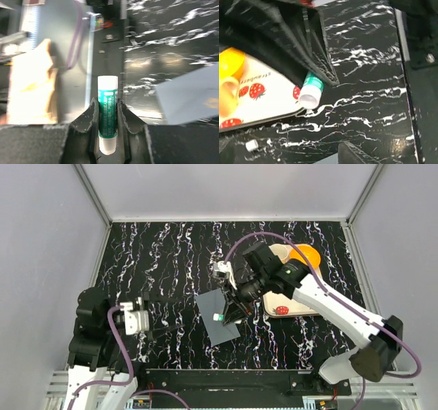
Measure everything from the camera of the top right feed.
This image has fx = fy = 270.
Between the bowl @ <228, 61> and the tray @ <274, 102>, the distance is 22.2 cm.
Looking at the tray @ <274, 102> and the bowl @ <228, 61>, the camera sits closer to the tray.
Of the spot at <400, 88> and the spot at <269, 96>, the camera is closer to the spot at <400, 88>.
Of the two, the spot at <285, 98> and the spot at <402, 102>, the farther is the spot at <285, 98>.
